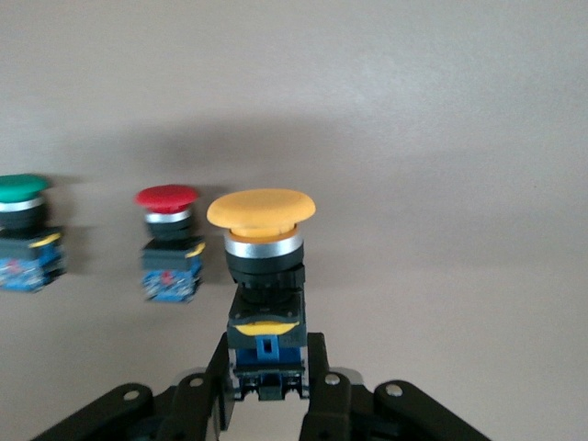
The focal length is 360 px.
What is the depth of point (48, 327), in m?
0.291
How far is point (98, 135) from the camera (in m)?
0.245
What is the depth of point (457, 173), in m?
0.246
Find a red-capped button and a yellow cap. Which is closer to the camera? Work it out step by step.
Red-capped button: at (166, 199), depth ~ 23.0 cm
Yellow cap: at (262, 211), depth ~ 12.7 cm
Depths: 12.7 < 23.0
Closer to the camera: yellow cap
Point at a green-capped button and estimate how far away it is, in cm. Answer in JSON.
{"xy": [16, 187], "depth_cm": 23.1}
